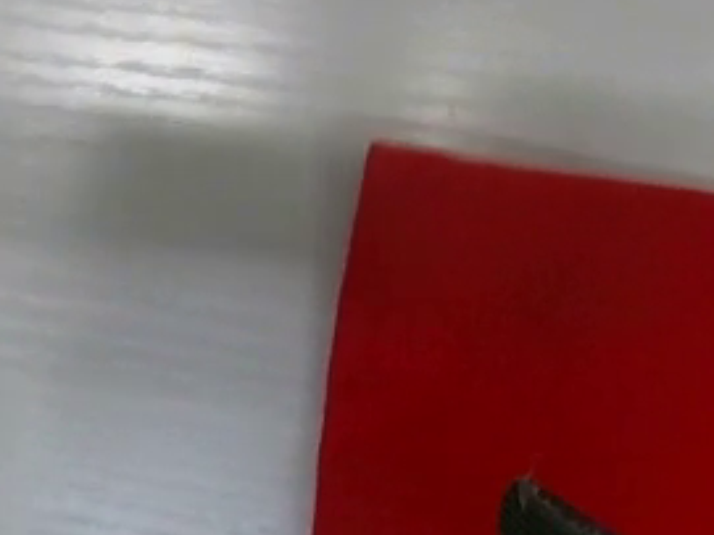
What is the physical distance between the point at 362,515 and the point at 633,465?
5.2 centimetres

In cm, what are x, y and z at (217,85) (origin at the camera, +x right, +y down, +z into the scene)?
(-2.5, -3.1, 18.4)

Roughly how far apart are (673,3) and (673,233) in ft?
0.126

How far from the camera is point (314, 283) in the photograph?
0.192m

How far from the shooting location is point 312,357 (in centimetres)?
19.5

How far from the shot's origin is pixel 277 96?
18.5 centimetres

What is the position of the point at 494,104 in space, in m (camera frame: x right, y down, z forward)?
(0.023, -0.028, 0.186)

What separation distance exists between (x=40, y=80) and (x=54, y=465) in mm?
74

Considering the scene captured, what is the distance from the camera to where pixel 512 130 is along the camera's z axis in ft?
0.613

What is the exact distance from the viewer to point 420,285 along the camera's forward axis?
0.628 ft

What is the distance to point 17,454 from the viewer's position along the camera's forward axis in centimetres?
19.8

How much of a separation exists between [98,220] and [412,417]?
2.72 inches

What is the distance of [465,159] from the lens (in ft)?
0.615

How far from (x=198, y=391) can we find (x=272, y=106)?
5.5cm

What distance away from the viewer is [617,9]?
183 millimetres

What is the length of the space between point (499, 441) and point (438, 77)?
0.222ft

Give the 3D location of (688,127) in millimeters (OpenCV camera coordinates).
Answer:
(56, -23, 187)

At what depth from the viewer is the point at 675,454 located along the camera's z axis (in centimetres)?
19.8
